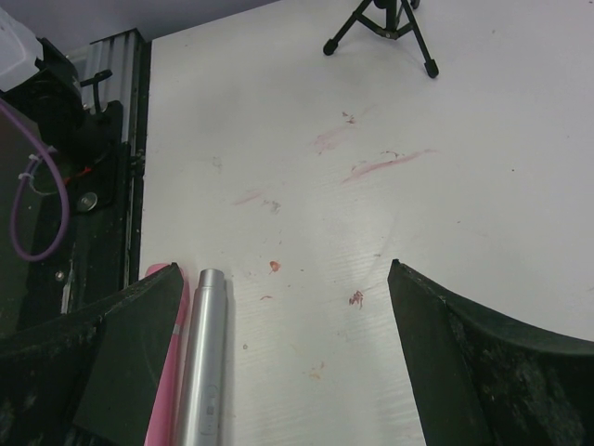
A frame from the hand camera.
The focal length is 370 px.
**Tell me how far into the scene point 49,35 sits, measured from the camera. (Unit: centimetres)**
65.3

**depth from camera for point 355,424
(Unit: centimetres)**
30.4

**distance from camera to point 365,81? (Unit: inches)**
19.3

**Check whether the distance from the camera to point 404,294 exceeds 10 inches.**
no

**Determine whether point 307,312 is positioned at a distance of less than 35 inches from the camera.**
yes

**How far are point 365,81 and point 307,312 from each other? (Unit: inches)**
12.6

